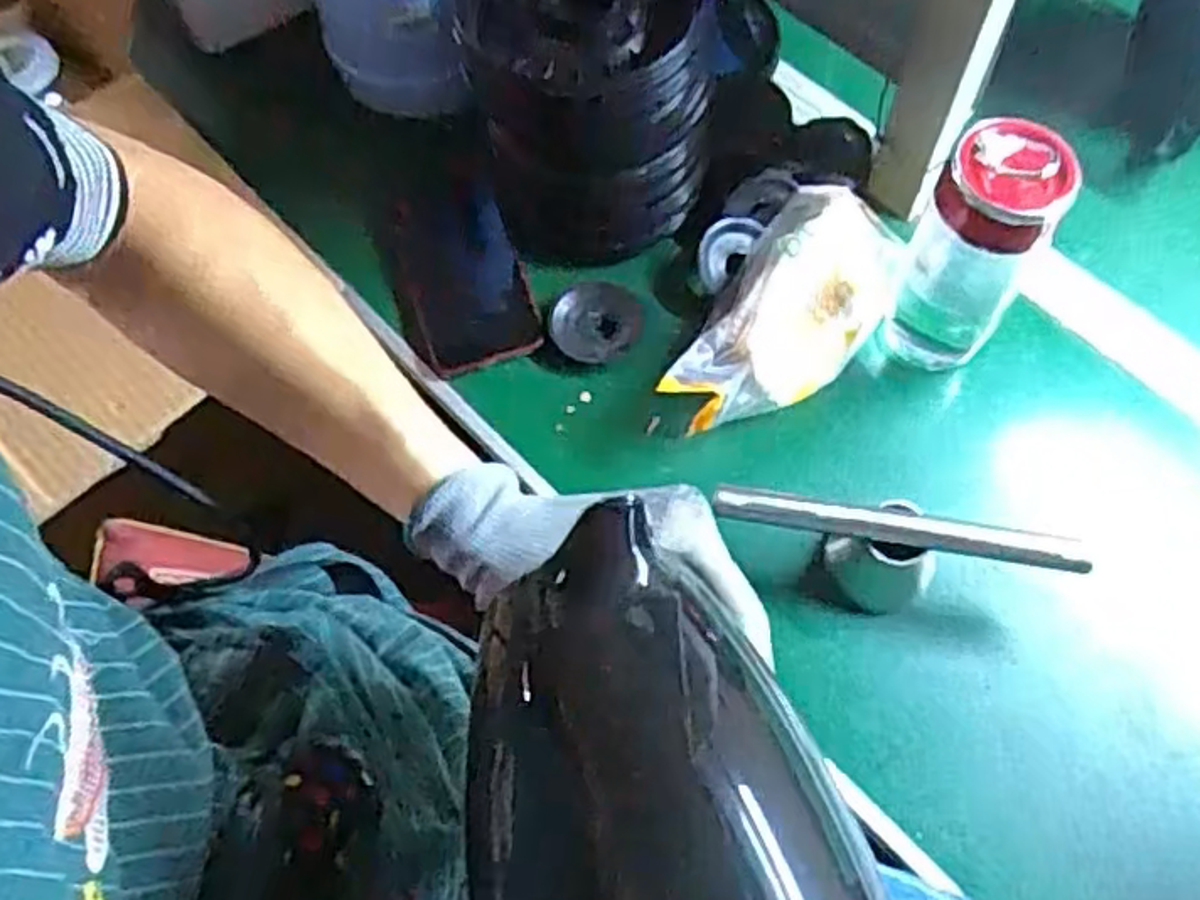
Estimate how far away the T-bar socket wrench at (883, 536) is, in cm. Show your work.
Edge pixels: (715, 513), (1089, 553)
Real size across the view ~ 21.2 cm
Size in the image = sqrt((1089 - 715)**2 + (553 - 513)**2) = 376 px
Focal length ~ 990 px
Distance from the camera = focal length * real size / size in the image = 990 * 21.2 / 376 = 55.8 cm
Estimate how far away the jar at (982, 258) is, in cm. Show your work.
Edge pixels: (1039, 123), (917, 367)
Real size across the view ~ 16.1 cm
Size in the image = sqrt((1039 - 917)**2 + (367 - 123)**2) = 273 px
Distance from the camera = focal length * real size / size in the image = 990 * 16.1 / 273 = 58.4 cm
